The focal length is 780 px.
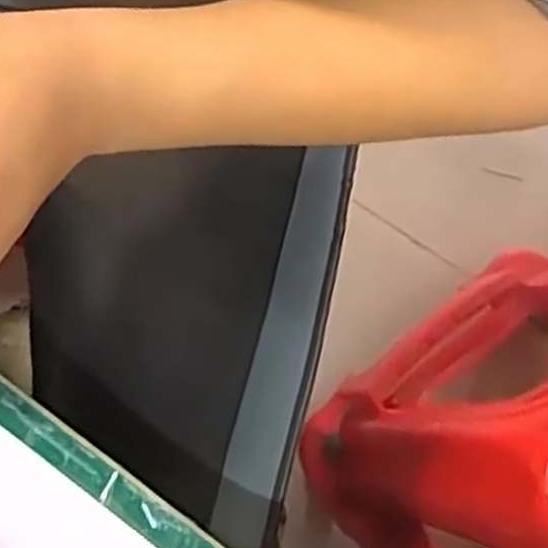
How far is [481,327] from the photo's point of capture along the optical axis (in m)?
0.951

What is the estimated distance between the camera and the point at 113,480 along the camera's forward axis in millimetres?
321

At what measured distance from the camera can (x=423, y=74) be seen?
306mm

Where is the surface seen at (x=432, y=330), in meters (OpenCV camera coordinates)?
(0.167, 0.055, 0.943)

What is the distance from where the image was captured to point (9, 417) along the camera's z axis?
315mm

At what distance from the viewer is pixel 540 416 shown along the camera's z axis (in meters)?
0.658

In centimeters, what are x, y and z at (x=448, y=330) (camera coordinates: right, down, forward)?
(18.4, 5.5, 94.1)

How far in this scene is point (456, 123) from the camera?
32.3 centimetres

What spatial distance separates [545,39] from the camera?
12.25 inches

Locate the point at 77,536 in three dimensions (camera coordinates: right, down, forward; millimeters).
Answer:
(-78, 101, 316)

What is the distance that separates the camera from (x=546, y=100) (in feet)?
1.086

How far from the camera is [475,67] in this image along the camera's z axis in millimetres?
310
